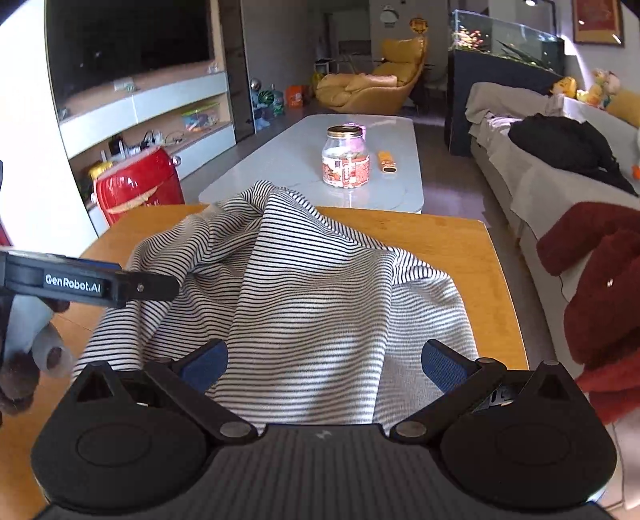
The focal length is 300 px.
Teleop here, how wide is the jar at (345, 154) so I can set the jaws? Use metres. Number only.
0.113
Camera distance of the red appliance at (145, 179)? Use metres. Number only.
0.648
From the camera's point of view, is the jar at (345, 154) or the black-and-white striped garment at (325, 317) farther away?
jar
